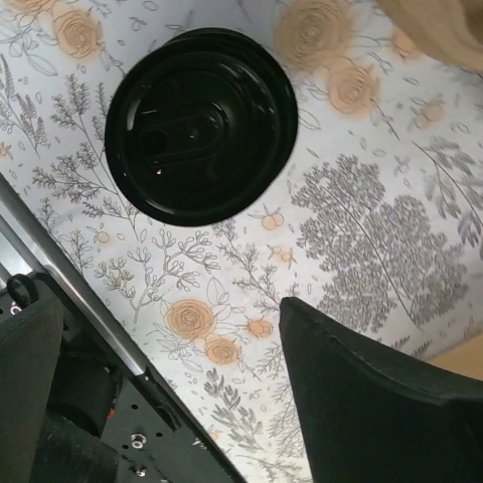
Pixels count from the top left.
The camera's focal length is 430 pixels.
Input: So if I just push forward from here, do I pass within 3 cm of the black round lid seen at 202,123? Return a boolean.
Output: true
